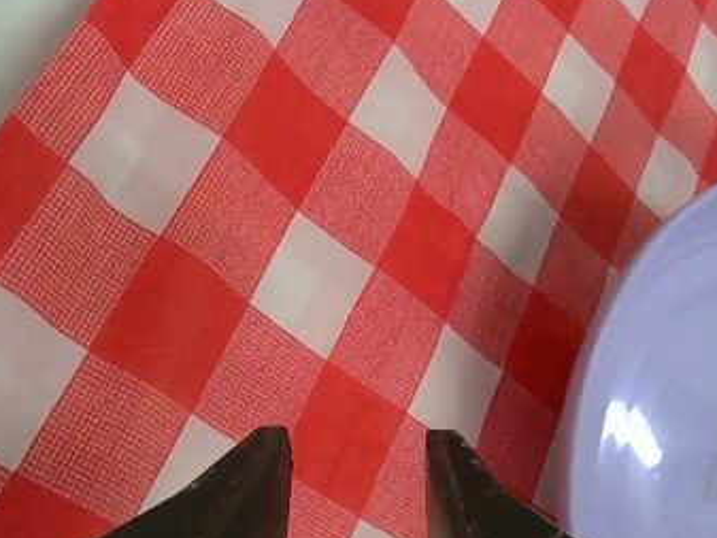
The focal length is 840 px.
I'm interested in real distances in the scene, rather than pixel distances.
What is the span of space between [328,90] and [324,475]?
11.0 centimetres

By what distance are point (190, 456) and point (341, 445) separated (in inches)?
1.76

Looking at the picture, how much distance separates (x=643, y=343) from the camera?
26.6 centimetres

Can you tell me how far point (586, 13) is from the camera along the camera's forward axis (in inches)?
12.52

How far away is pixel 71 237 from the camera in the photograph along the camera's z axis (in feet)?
0.649

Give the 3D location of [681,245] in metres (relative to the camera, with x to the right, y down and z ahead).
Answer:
(0.105, -0.007, 0.267)

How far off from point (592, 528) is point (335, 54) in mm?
160

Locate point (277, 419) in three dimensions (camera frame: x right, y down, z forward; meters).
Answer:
(-0.021, 0.040, 0.219)

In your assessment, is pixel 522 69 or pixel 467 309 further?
pixel 522 69

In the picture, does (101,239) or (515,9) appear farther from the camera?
(515,9)

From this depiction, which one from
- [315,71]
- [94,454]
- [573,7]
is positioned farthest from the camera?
[573,7]

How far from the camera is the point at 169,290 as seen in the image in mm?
209

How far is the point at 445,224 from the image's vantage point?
0.263 meters

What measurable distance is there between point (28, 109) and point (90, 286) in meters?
0.043

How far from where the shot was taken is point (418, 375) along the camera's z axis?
0.810 ft

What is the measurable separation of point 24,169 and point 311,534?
0.114 metres

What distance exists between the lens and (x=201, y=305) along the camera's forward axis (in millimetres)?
213

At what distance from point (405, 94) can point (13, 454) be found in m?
0.154

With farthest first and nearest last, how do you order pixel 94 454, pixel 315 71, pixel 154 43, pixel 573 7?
pixel 573 7, pixel 315 71, pixel 154 43, pixel 94 454

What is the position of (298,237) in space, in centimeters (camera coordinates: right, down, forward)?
(-1.6, -0.8, 23.4)

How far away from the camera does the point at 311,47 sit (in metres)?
0.247

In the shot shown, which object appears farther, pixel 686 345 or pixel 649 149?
pixel 649 149

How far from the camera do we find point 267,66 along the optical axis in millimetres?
237
